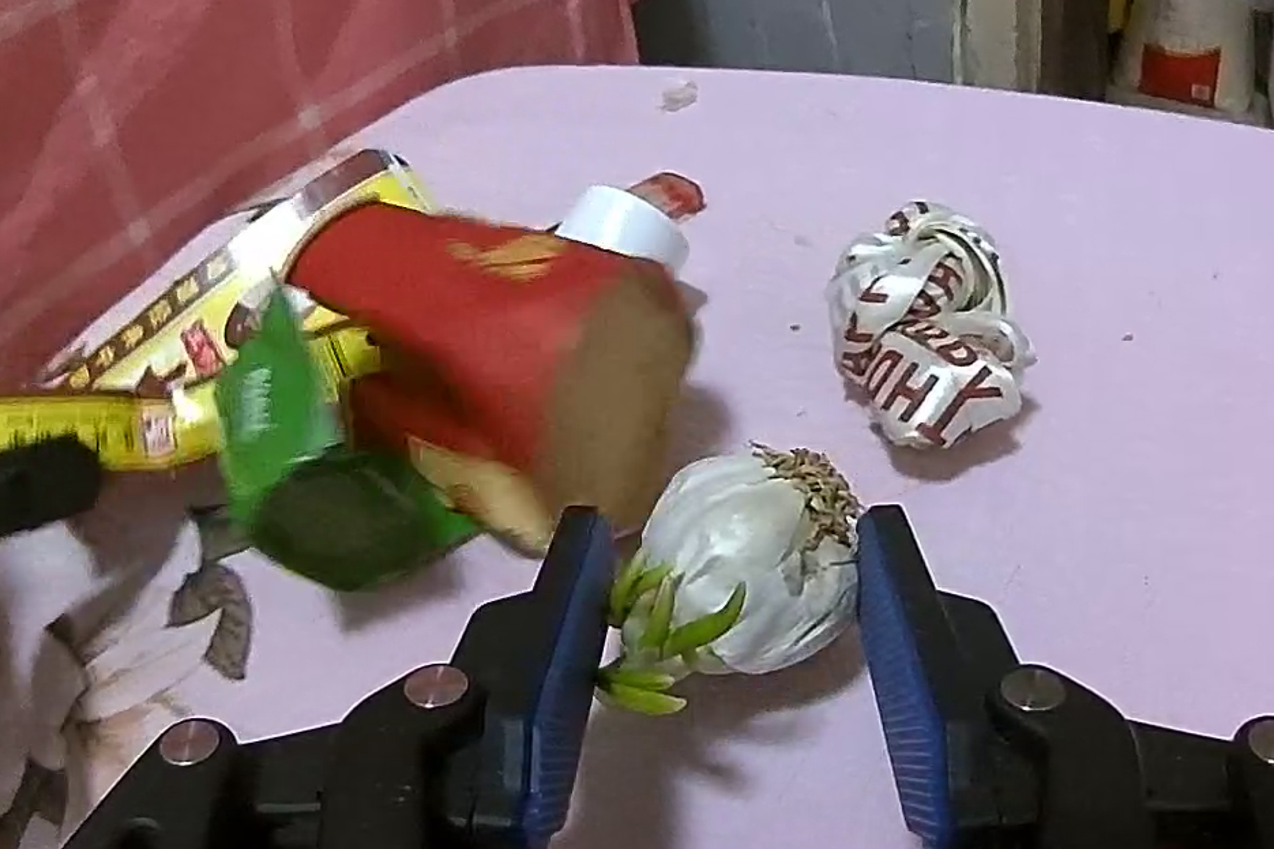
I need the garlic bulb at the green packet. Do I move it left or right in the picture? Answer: Left
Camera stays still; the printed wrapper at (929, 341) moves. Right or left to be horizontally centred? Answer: Left
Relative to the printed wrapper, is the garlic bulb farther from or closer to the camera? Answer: Closer
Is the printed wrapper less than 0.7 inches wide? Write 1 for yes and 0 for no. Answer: 0
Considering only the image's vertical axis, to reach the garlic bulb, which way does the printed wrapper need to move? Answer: Down
